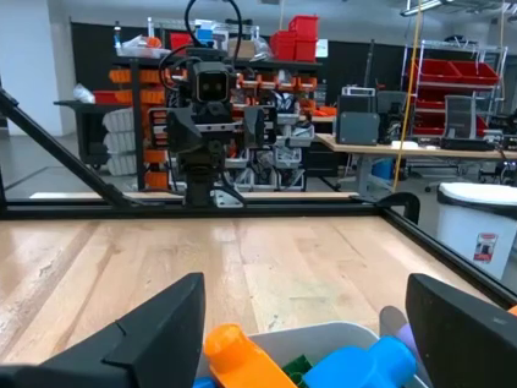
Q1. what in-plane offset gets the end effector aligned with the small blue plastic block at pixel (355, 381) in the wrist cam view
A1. right 3.3 centimetres and down 9.3 centimetres

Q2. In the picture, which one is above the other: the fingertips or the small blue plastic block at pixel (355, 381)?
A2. the fingertips

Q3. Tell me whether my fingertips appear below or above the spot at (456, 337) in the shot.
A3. above

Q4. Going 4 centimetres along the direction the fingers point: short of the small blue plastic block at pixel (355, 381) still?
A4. yes

